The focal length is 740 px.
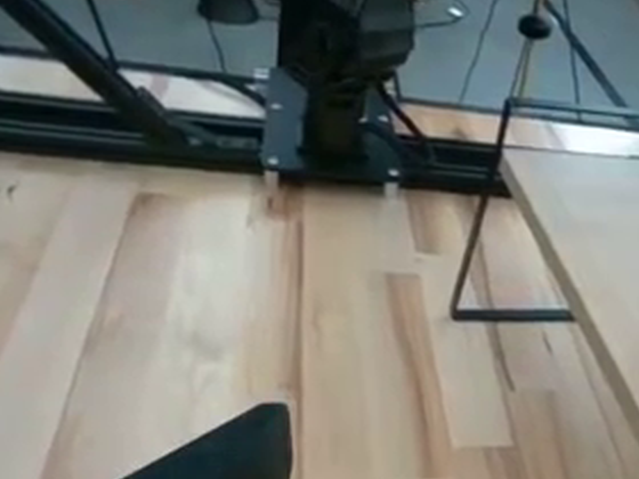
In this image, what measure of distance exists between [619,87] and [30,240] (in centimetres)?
308.7

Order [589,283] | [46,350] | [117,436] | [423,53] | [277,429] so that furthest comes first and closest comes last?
[423,53] > [46,350] > [117,436] > [589,283] > [277,429]

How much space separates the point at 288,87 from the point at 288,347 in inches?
13.74

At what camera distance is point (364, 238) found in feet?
2.073

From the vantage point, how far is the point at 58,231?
1.969 ft

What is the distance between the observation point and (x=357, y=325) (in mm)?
541

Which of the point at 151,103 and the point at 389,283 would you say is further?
the point at 151,103

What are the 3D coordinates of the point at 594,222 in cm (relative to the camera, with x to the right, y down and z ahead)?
(15.9, -1.1, 41.2)

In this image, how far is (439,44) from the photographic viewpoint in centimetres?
330.1

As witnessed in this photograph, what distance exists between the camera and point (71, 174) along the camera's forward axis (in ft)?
2.191

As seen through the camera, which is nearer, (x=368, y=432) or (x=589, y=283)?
(x=589, y=283)

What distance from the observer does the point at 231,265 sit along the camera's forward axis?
586mm

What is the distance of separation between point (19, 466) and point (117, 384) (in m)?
0.074

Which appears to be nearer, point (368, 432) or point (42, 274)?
point (368, 432)

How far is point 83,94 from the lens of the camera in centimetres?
75.8

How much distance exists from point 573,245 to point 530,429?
0.148 m

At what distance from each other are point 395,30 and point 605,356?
36.8cm

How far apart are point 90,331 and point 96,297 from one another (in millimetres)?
35

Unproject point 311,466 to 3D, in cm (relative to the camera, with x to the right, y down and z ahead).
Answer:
(-0.4, 13.4, 43.5)

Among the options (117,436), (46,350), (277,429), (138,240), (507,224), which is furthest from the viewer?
(507,224)

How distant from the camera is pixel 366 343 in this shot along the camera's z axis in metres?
0.525

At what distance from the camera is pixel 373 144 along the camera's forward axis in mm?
704

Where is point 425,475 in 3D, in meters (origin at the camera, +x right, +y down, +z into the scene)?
(0.064, 0.142, 0.433)
